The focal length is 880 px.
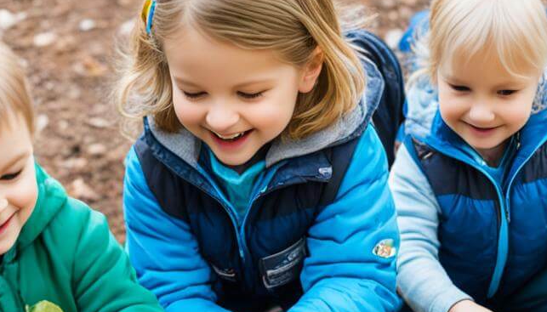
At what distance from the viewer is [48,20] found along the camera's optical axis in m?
4.21

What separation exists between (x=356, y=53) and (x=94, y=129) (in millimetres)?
1685

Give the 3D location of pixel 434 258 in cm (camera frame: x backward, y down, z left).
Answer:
(-242, 28, -44)

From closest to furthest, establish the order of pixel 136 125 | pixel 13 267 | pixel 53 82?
1. pixel 13 267
2. pixel 136 125
3. pixel 53 82

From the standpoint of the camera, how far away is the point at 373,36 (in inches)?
100

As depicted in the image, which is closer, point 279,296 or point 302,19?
point 302,19

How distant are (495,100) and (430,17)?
284 mm

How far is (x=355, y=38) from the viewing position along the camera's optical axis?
8.28ft

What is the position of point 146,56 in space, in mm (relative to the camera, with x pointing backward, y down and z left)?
(-2117, -234, 295)

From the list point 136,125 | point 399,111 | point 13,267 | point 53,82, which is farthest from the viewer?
point 53,82

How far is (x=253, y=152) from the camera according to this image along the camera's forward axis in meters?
2.05

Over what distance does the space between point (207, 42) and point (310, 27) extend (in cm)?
24

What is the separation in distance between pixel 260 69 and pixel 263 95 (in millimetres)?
65

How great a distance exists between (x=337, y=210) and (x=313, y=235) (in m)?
0.10

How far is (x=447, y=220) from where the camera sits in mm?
2422

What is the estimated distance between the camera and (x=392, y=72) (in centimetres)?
262

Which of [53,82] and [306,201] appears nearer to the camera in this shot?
[306,201]

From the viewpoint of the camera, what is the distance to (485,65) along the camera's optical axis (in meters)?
2.12

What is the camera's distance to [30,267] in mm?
1914

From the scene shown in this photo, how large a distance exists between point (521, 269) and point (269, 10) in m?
1.16

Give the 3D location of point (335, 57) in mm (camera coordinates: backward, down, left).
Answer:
(-2016, -226, -142)

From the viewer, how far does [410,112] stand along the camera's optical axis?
2463 mm

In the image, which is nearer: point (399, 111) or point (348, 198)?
point (348, 198)
